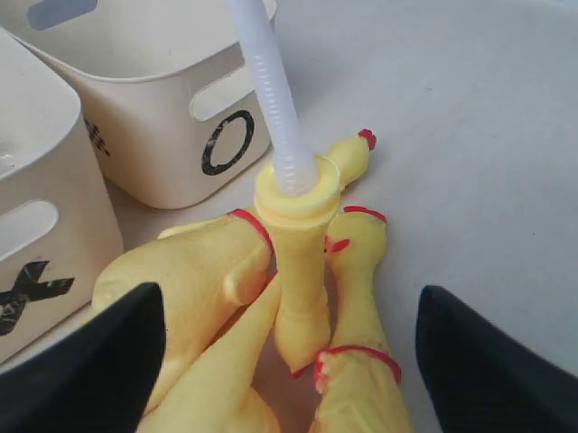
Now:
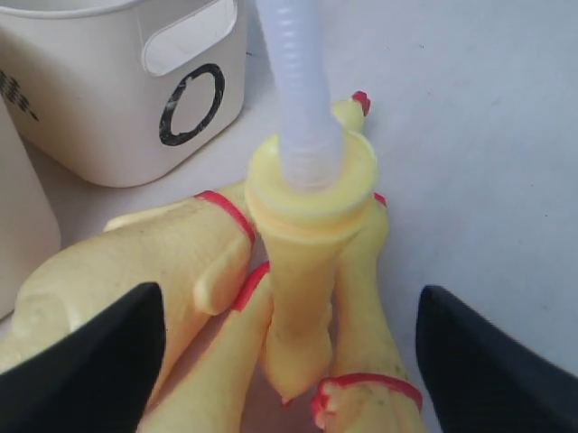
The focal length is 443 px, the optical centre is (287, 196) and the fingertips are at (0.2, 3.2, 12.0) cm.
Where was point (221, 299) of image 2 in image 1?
[246, 292]
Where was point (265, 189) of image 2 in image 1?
[266, 195]
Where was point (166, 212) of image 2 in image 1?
[205, 225]
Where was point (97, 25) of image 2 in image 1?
[158, 86]
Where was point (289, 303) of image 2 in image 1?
[288, 282]
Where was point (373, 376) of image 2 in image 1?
[357, 347]
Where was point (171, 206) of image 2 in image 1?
[209, 220]
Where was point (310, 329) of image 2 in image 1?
[307, 308]
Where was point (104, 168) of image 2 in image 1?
[158, 193]
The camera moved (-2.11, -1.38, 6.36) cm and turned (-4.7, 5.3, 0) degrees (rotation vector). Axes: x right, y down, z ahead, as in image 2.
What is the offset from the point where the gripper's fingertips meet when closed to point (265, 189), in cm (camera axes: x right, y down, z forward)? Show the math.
In image 1: (266, 195)
Lens distortion: small
Corrected for the turn = (266, 195) rotated by (4.7, -5.3, 0) degrees = (224, 158)
Shift in x = 224 - 265 = -41 px
Pixels from centre = 224 - 287 = -63 px
Depth = (focal length × move right - pixels from centre × move ahead) / shift = (443 × (-2.11) - (-63) × 6.36) / (-41) = (-934.73 - (-400.68)) / (-41) = -534.05 / (-41) = 13.0 cm
Right of the camera = (x - centre x) × depth / focal length = (265 - 287) × 13.0 / 443 = -0.6 cm
Down from the camera = (y - centre y) × depth / focal length = (189 - 196) × 13.0 / 443 = -0.2 cm
Offset = (right, down, depth) - fingertips = (-0.6, -0.2, 13.0) - (0.2, 3.2, 12.0) = (-0.8, -3.4, 1.0) cm
Between the fingers? no
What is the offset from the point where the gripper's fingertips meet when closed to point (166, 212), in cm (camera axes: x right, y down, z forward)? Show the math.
In image 1: (205, 225)
Lens distortion: small
Corrected for the turn = (205, 225) rotated by (4.7, -5.3, 0) degrees = (162, 189)
Shift in y = 189 - 212 = -23 px
Pixels from centre = 189 - 196 = -7 px
Depth = (focal length × move down - pixels from centre × move ahead) / shift = (443 × (-1.38) - (-7) × 6.36) / (-23) = (-611.34 - (-44.52)) / (-23) = -566.82 / (-23) = 24.6 cm
Right of the camera = (x - centre x) × depth / focal length = (166 - 287) × 24.6 / 443 = -6.7 cm
Down from the camera = (y - centre y) × depth / focal length = (212 - 196) × 24.6 / 443 = 0.9 cm
Offset = (right, down, depth) - fingertips = (-6.7, 0.9, 24.6) - (0.2, 3.2, 12.0) = (-6.9, -2.3, 12.6) cm
Between the fingers? no
